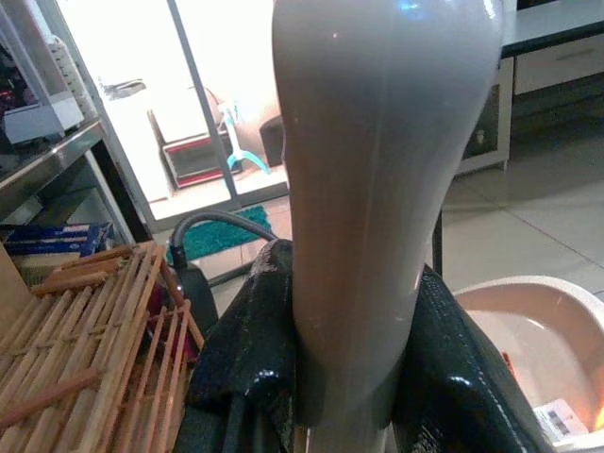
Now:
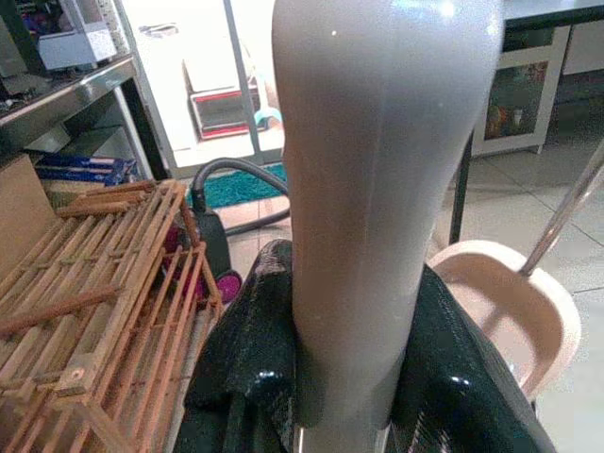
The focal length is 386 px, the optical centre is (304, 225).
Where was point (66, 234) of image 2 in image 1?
[42, 314]
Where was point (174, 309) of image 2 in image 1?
[163, 376]
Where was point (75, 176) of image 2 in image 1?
[49, 247]
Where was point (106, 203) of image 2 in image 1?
[82, 275]
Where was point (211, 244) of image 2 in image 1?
[196, 300]
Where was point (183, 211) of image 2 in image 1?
[164, 272]
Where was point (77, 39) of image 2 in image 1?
[43, 111]
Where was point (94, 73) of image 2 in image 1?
[64, 140]
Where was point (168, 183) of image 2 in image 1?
[146, 246]
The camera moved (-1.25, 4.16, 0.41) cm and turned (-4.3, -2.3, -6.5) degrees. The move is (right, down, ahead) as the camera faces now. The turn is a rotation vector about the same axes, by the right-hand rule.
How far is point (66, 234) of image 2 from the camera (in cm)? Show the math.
In image 1: (42, 314)
Lens distortion: small
Corrected for the turn = (42, 314) rotated by (4.3, 2.3, 6.5) degrees = (60, 254)
Parallax in y = 254 - 234 = 20 px
Pixels from centre = 254 - 225 = 29 px
Depth = (focal length · move down - pixels from centre · move ahead) / parallax = (386 · 4.16 - 29 · 0.41) / 20 = (1605.76 - 11.89) / 20 = 1593.87 / 20 = 79.7 cm
